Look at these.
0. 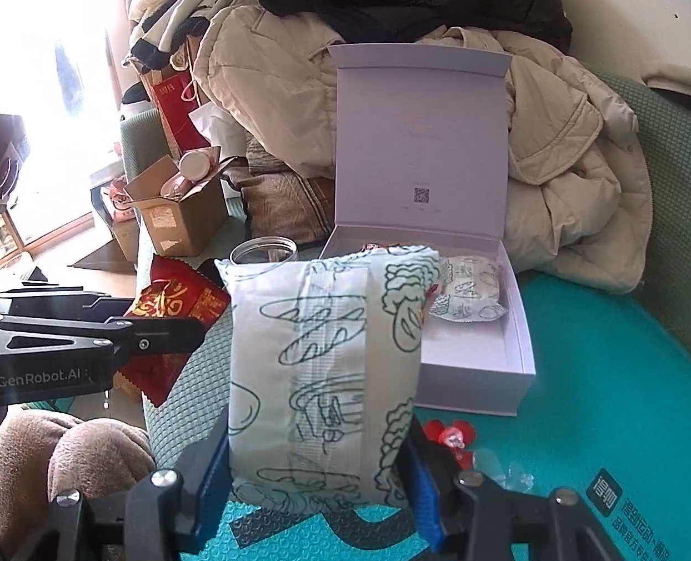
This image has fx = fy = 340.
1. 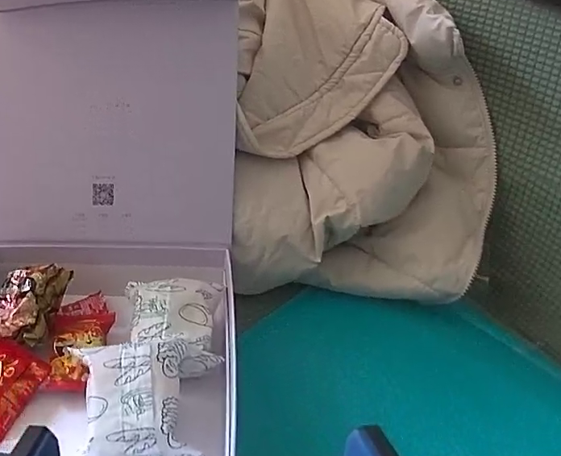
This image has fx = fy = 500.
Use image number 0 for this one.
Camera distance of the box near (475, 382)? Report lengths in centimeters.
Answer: 25.9cm
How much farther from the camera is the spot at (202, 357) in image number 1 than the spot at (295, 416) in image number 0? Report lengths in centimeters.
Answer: 25.8cm
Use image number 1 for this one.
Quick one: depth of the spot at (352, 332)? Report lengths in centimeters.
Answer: 43.7cm
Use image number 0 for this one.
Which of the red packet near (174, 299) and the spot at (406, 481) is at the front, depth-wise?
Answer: the spot at (406, 481)
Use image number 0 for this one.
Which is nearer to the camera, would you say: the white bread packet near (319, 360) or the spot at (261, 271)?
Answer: the white bread packet near (319, 360)
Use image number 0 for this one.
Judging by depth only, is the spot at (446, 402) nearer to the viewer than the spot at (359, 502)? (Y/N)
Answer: N
